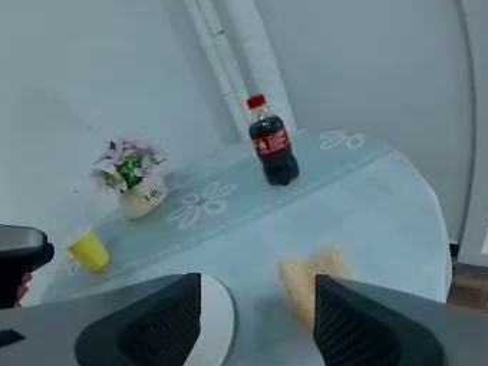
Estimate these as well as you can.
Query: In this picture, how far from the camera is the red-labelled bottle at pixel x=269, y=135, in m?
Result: From the viewpoint of this photo, the red-labelled bottle at pixel x=269, y=135 is 0.344 metres away.
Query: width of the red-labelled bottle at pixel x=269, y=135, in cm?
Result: The red-labelled bottle at pixel x=269, y=135 has a width of 5.7 centimetres.
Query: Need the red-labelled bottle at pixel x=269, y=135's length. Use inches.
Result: Judging from the image, the red-labelled bottle at pixel x=269, y=135 is about 6.2 inches long.
